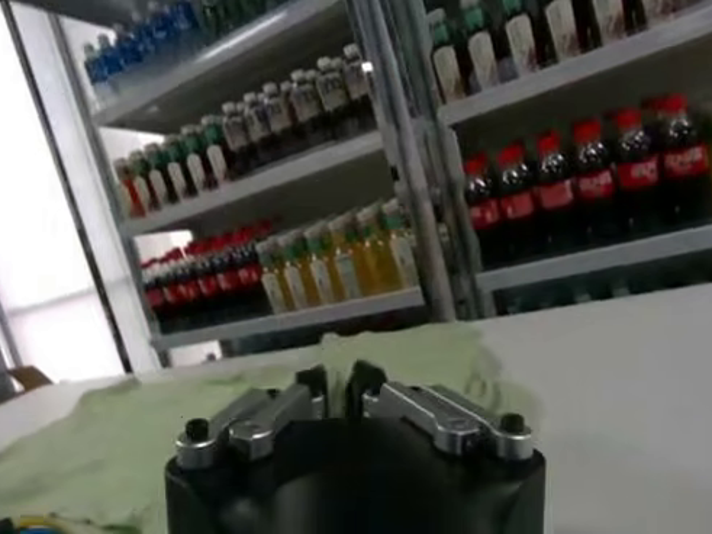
Tell me if the spot at (550, 293) is farther away than the shirt at pixel (150, 420). Yes or no? -> yes
Distance from the shirt at pixel (150, 420) to the spot at (632, 388)? -> 44 cm
Who's closer to the camera, the spot at (632, 388) or the spot at (247, 360)? -> the spot at (632, 388)
Depth reading at the spot at (454, 160)? -> 102 cm
Seen from the camera, which is farther off, the spot at (340, 26) or the spot at (300, 185)? -> the spot at (300, 185)
How far is the spot at (150, 38) from me, looking through this camera? -> 126 cm
